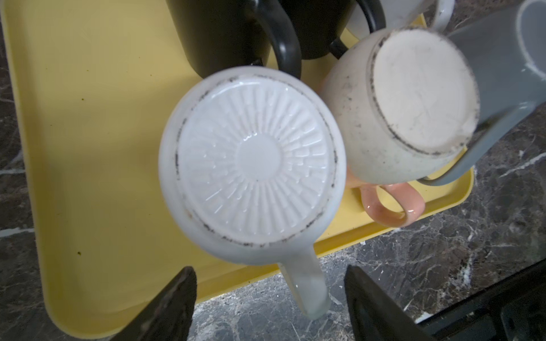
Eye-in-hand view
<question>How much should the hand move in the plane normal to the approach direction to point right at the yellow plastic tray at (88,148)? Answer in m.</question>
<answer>0.143 meters to the left / 0.035 meters up</answer>
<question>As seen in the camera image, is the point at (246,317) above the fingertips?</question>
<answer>no</answer>
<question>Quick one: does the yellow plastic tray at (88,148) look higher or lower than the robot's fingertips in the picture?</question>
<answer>higher</answer>
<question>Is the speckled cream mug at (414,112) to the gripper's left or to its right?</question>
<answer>right</answer>
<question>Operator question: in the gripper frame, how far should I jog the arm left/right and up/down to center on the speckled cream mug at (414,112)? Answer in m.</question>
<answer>0.076 meters to the right / 0.069 meters up</answer>
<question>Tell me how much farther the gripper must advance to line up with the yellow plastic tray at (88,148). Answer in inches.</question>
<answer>3.3 inches</answer>
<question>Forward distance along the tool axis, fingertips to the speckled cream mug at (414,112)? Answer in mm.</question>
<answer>39 millimeters</answer>
